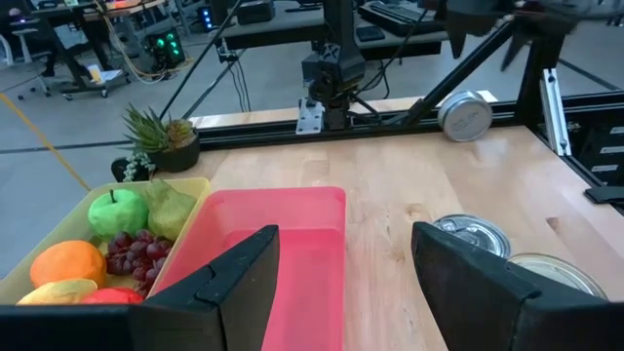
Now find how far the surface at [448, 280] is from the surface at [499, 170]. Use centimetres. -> 48.9 centimetres.
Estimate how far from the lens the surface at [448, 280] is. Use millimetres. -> 82 millimetres.
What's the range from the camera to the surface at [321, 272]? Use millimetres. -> 382 millimetres.
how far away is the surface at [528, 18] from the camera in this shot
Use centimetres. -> 36.0 centimetres.
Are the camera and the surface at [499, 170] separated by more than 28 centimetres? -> Yes.
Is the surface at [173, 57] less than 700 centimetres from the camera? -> Yes.
